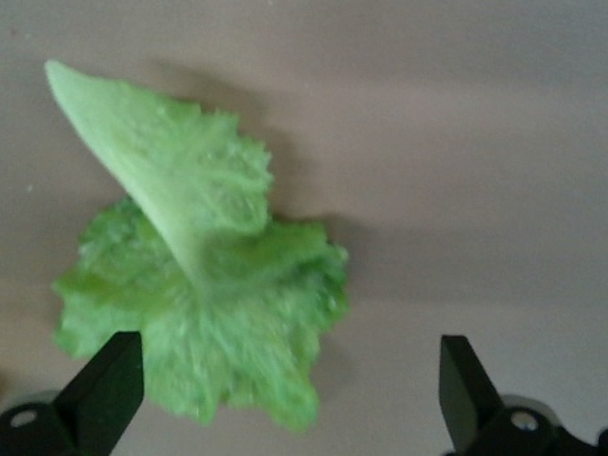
Aiming the tool tip at the lettuce without moving forward requires 25 millimeters left and 10 millimeters up.
Measured along the approach axis, the fingertips are short of the lettuce by 23 millimeters.
